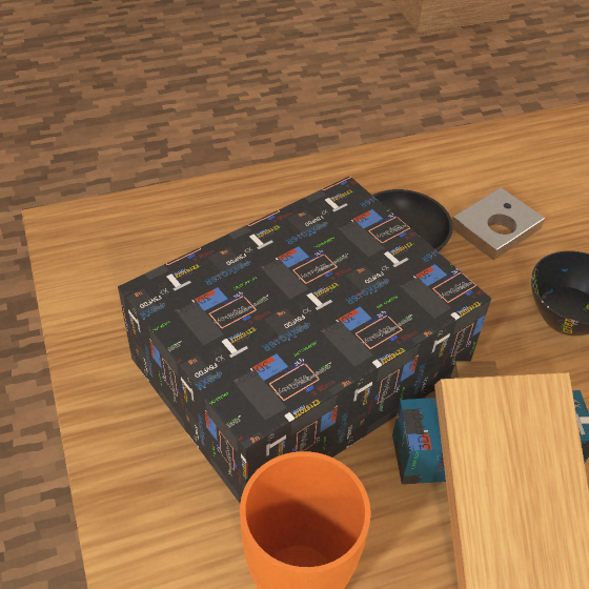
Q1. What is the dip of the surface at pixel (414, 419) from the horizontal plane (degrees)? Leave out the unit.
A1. 0

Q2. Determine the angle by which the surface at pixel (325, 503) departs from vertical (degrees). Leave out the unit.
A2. 6

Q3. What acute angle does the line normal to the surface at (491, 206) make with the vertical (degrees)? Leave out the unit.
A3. 0

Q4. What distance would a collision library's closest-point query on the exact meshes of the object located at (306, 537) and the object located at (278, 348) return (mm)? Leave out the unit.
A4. 22

